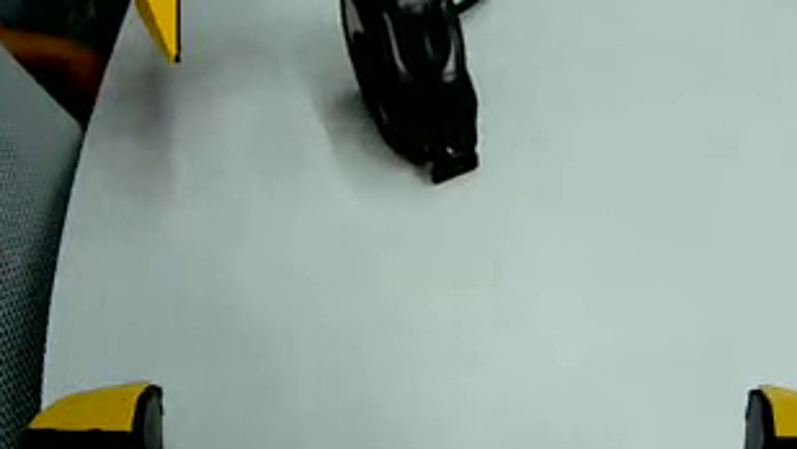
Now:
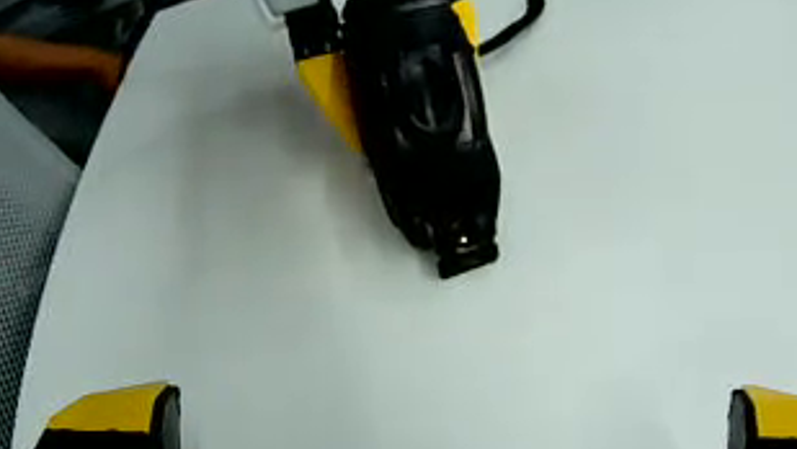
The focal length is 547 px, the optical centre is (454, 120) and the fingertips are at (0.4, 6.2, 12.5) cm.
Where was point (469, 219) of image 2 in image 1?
[453, 134]
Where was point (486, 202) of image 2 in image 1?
[466, 122]
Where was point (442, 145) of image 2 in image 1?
[432, 74]
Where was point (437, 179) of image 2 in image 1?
[425, 103]
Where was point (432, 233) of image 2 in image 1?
[426, 143]
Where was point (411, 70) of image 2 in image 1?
[411, 9]
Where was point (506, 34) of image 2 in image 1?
[466, 4]
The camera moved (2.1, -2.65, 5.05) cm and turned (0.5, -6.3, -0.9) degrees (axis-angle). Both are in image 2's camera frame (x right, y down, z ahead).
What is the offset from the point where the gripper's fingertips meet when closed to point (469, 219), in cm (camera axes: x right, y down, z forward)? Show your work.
In image 1: (453, 134)
Lens distortion: small
Without the rotation = (453, 134) rotated by (-0.5, 6.3, 0.9) degrees = (513, 139)
Shift in y = 139 - 219 = -80 px
Pixels from centre = 139 - 120 = 19 px
Depth = (focal length * move down - pixels from centre * move ahead) / shift = (547 * (-2.65) - 19 * 5.05) / (-80) = (-1449.55 - 95.95) / (-80) = -1545.5 / (-80) = 19.3 cm
Right of the camera = (x - centre x) * depth / focal length = (469 - 454) * 19.3 / 547 = 0.5 cm
Down from the camera = (y - centre y) * depth / focal length = (219 - 120) * 19.3 / 547 = 3.5 cm
Offset = (right, down, depth) - fingertips = (0.5, 3.5, 19.3) - (0.4, 6.2, 12.5) = (0.1, -2.7, 6.8) cm
Would the fingertips close on that exact spot? no
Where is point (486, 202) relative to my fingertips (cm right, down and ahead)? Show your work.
In image 1: (466, 122)
Lens distortion: small
Without the rotation = (466, 122) rotated by (-0.5, 6.3, 0.9) degrees = (526, 127)
Shift in y = 127 - 202 = -75 px
Pixels from centre = 127 - 120 = 7 px
Depth = (focal length * move down - pixels from centre * move ahead) / shift = (547 * (-2.65) - 7 * 5.05) / (-75) = (-1449.55 - 35.35) / (-75) = -1484.9 / (-75) = 19.8 cm
Right of the camera = (x - centre x) * depth / focal length = (486 - 454) * 19.8 / 547 = 1.2 cm
Down from the camera = (y - centre y) * depth / focal length = (202 - 120) * 19.8 / 547 = 3.0 cm
Offset = (right, down, depth) - fingertips = (1.2, 3.0, 19.8) - (0.4, 6.2, 12.5) = (0.8, -3.2, 7.3) cm
Would the fingertips close on that exact spot? no
